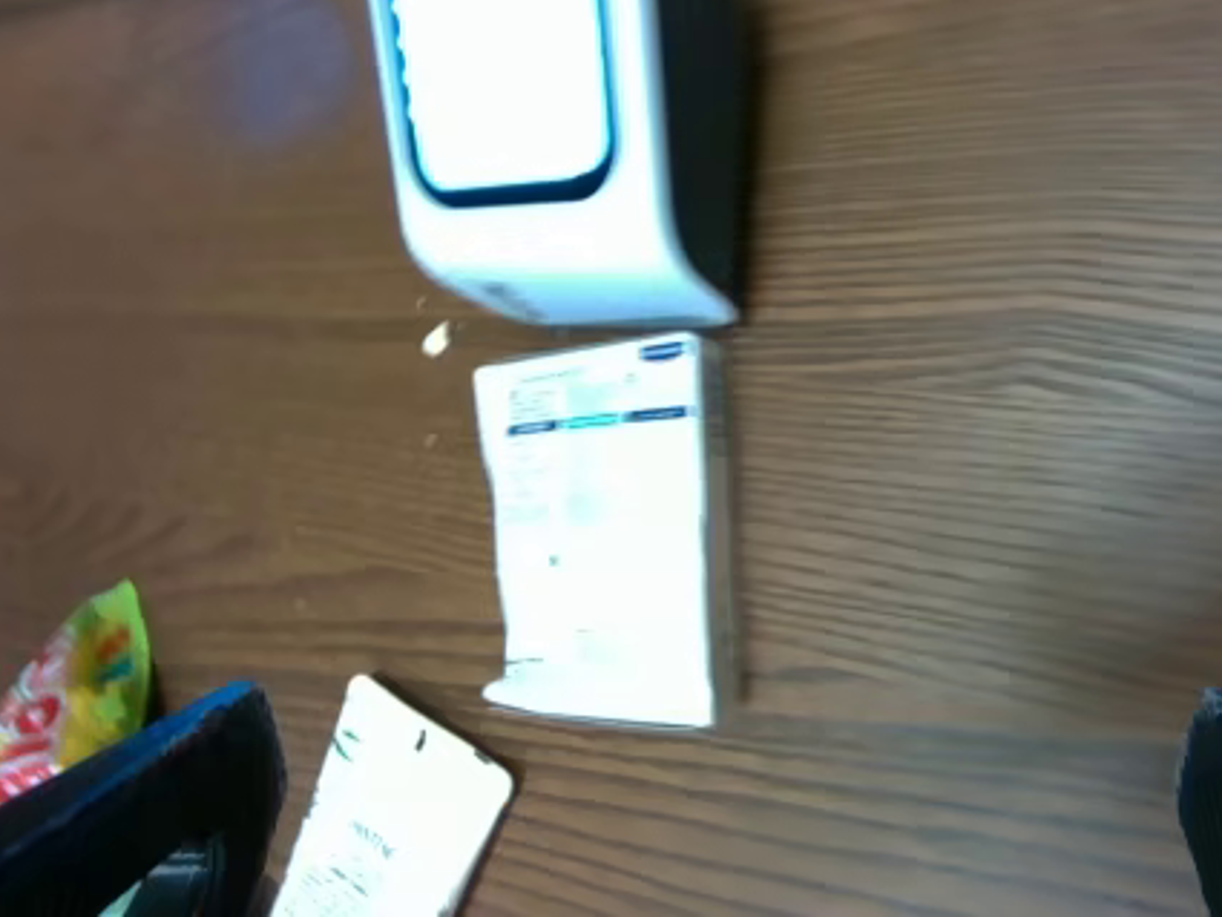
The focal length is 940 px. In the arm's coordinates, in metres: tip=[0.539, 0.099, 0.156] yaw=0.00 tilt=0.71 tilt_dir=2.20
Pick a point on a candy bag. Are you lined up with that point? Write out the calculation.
Candy bag: pixel (73, 711)
Where the gripper would land if lowered straight down: (1010, 606)
Gap right in the image ~ -0.358 m
Gap up in the image ~ -0.058 m
Image right, in the arm's axes = (cos(yaw), sin(yaw)) = (cos(0.00), sin(0.00)) = (1.000, 0.000)
Image up, in the arm's axes = (-sin(yaw), cos(yaw)) = (0.000, 1.000)
Move = gap right * image right + gap up * image up = -0.358 * (1.000, 0.000) + (-0.058) * (0.000, 1.000) = (-0.358, -0.058) m
Goal = tip + move = (0.539, 0.099) + (-0.358, -0.058) = (0.181, 0.041) m
Length of the move = sqrt((-0.358)**2 + (-0.058)**2) = 0.363 m
Lined up (within 0.02 m)? 0.363 >= 0.02, so no
